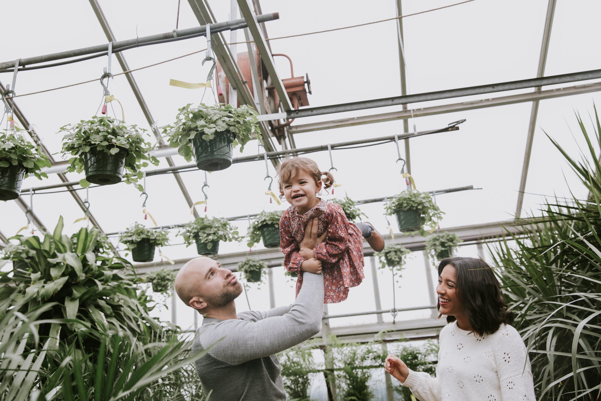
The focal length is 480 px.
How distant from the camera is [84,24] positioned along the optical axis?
5.30 m

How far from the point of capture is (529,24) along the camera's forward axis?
547 cm

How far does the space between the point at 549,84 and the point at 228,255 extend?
222 inches

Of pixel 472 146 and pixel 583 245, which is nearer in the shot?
pixel 583 245

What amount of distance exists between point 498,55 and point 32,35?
5.39m

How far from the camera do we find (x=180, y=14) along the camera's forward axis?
5289 millimetres

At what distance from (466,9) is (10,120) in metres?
4.71

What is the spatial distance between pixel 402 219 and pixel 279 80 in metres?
1.98

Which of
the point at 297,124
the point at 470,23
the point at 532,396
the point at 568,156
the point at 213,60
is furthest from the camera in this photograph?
the point at 297,124

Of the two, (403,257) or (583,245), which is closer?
(583,245)

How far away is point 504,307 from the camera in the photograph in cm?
175

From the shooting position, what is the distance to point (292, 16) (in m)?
5.41

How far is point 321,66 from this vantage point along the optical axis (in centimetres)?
584

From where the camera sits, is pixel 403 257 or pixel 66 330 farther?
pixel 403 257

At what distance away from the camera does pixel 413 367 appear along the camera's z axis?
6.36 m

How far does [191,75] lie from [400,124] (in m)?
2.80

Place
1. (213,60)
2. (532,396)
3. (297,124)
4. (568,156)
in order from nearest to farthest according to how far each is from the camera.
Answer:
(532,396), (568,156), (213,60), (297,124)

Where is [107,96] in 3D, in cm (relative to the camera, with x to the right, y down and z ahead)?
(-123, -66, 304)

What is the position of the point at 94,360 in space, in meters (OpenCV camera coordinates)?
(-0.99, 0.77, 2.29)

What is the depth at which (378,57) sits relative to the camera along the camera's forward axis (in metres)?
5.73

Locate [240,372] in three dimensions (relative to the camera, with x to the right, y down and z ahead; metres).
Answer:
(-0.19, 0.54, 1.50)

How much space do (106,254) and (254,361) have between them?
11.2 feet

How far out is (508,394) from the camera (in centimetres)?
155
